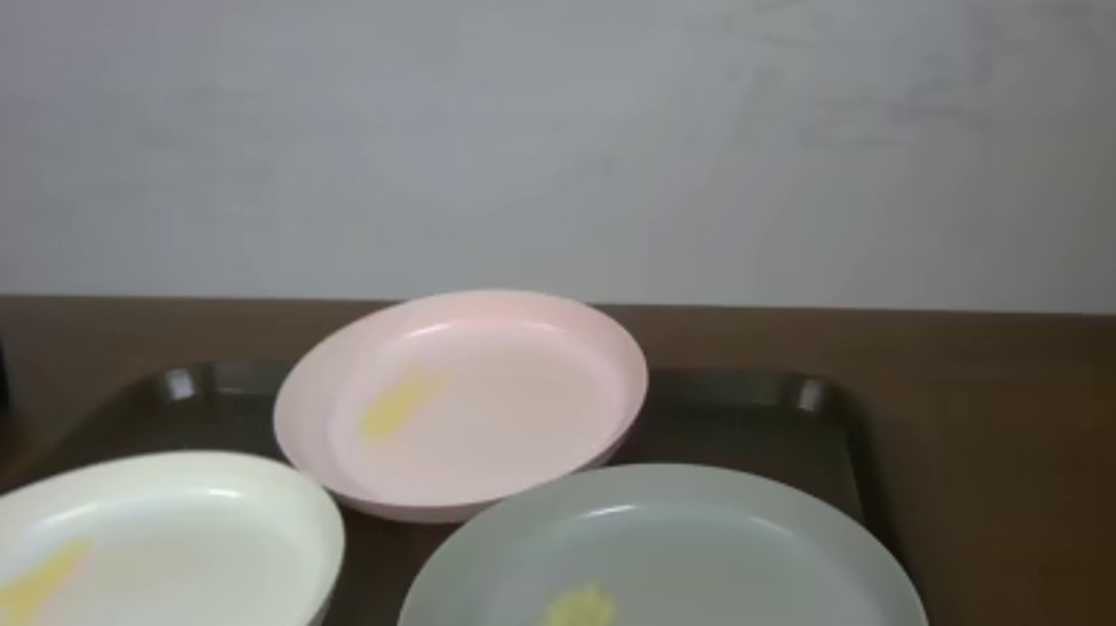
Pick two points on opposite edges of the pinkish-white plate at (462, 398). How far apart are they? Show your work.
Actual size ≈ 18.4 cm
Edges: (298, 466), (626, 330)
Apparent size = √((626 - 298)² + (466 - 330)²) = 355 px
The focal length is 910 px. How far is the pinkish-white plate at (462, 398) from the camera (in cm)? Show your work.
Distance = focal length · actual size / apparent size = 910 · 18.4 / 355 = 47.2 cm
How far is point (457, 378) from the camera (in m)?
0.51
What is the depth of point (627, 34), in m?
0.56
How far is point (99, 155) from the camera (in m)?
0.62
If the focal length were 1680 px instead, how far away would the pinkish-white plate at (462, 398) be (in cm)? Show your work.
Distance = focal length · actual size / apparent size = 1680 · 18.4 / 355 = 87.1 cm
